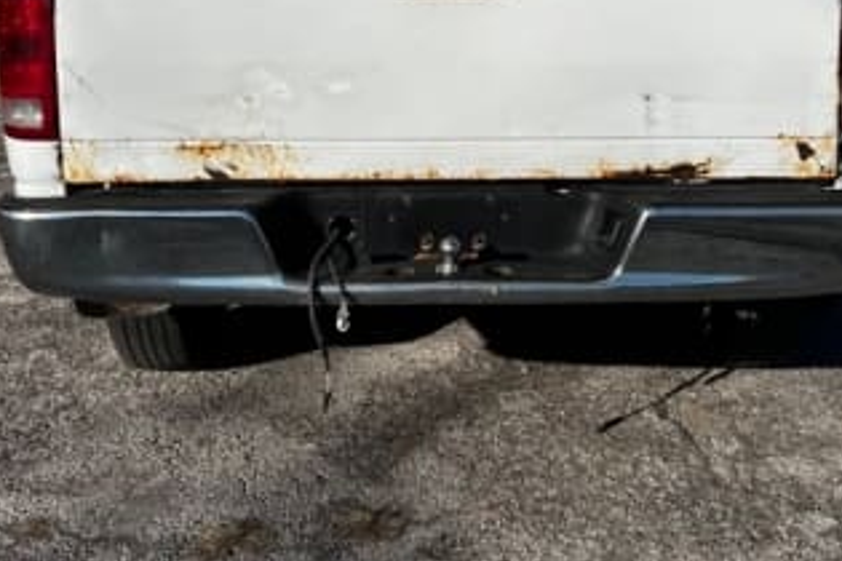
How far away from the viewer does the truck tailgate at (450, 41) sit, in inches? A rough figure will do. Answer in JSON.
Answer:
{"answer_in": 128}
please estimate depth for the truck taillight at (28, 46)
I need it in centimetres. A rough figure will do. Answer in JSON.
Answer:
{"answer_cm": 320}
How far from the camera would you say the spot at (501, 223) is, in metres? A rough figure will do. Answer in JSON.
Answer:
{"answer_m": 3.31}
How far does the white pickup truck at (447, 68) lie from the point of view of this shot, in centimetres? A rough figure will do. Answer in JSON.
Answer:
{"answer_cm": 326}
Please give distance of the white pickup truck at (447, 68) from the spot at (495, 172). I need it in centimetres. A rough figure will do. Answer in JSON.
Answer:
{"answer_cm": 27}
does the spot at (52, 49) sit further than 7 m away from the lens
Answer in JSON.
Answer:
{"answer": false}
